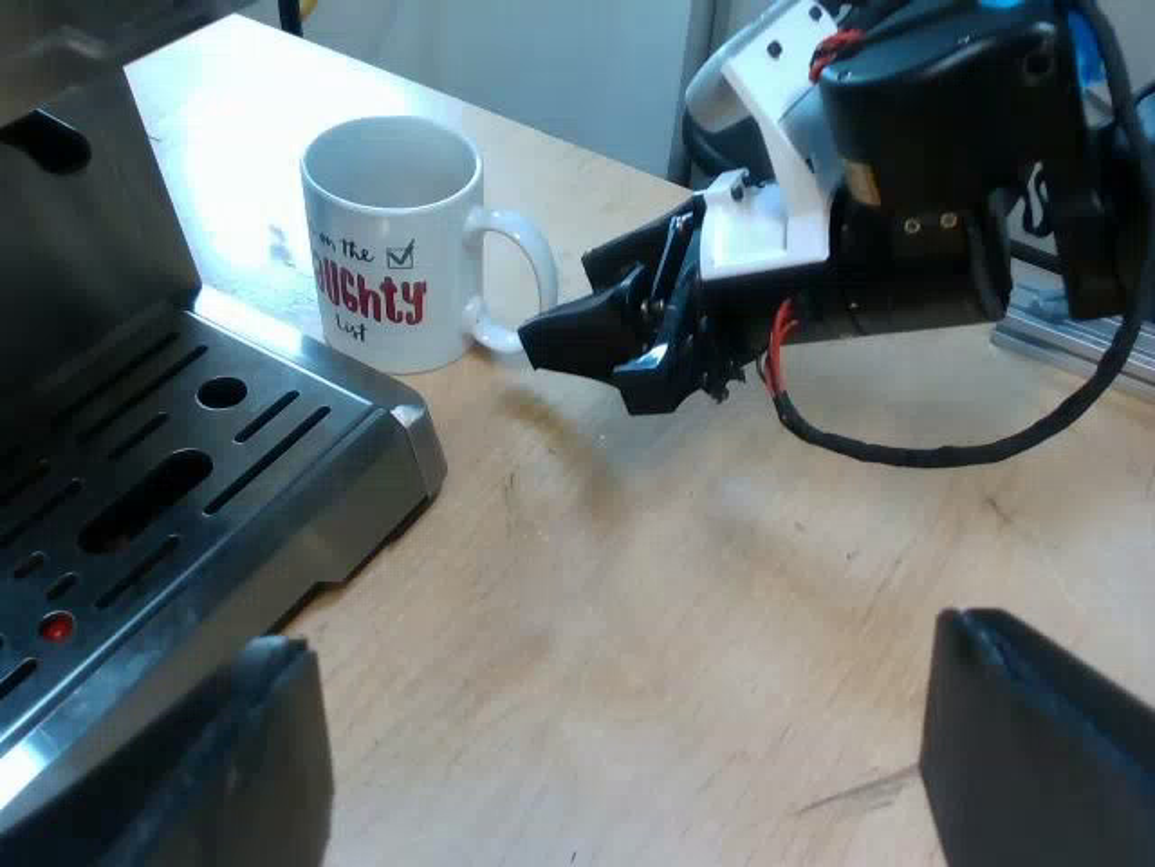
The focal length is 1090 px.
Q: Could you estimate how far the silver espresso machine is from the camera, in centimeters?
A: 40.7 centimeters
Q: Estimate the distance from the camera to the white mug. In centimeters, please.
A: 46.5 centimeters
